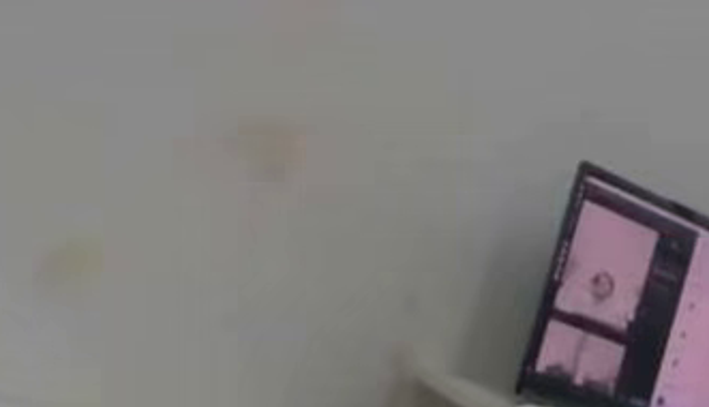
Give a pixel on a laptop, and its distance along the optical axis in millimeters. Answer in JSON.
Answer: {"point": [656, 298], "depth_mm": 830}
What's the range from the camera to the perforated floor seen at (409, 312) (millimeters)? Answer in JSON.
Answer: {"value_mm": null}
